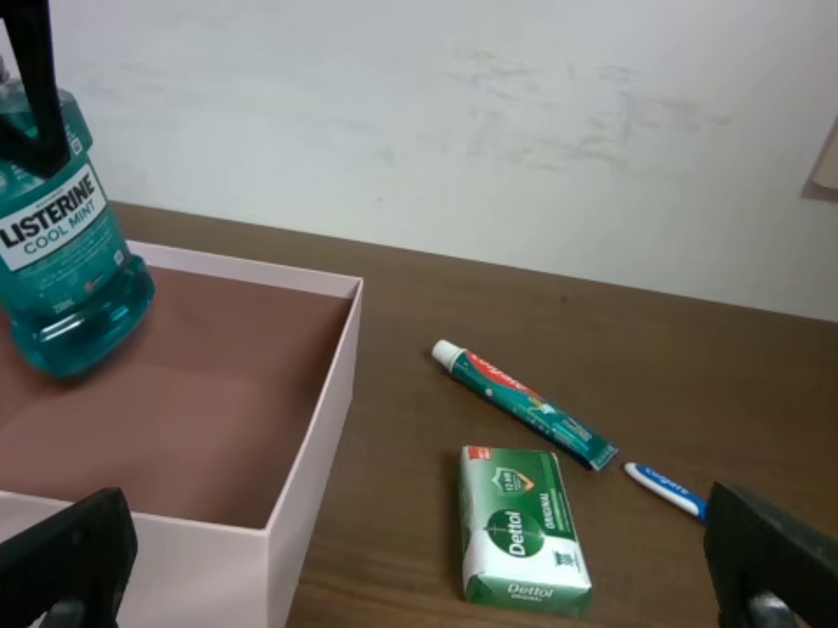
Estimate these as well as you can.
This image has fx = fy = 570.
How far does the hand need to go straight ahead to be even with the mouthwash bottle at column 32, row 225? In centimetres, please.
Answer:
About 16.7 cm along the axis.
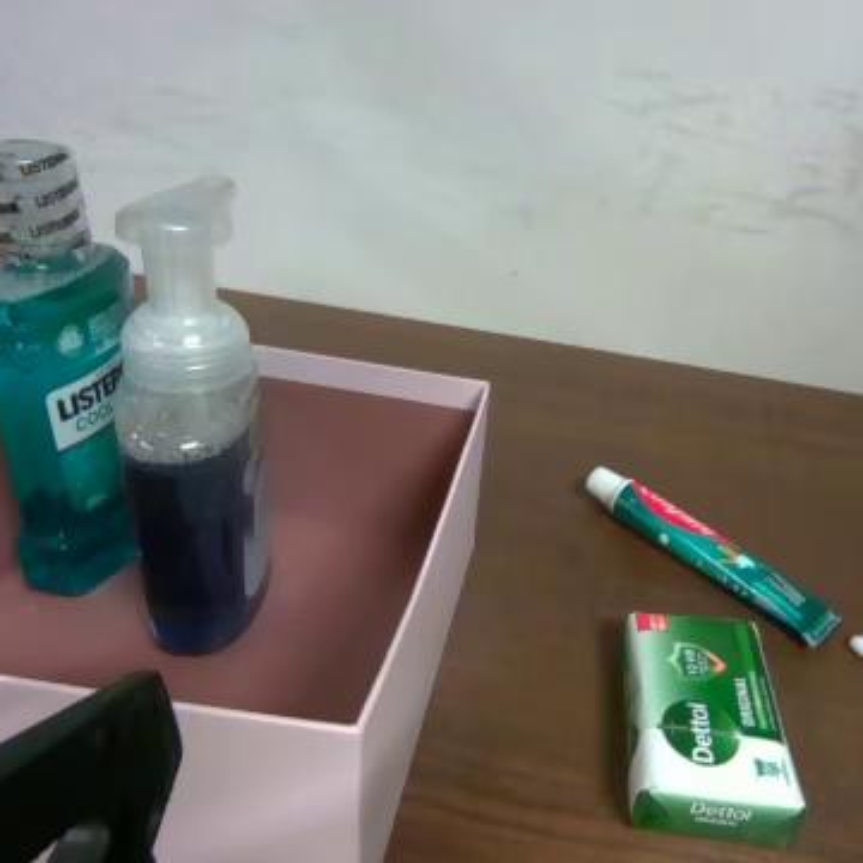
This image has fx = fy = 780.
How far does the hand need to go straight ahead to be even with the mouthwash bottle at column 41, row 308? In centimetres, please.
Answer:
About 18.6 cm along the axis.
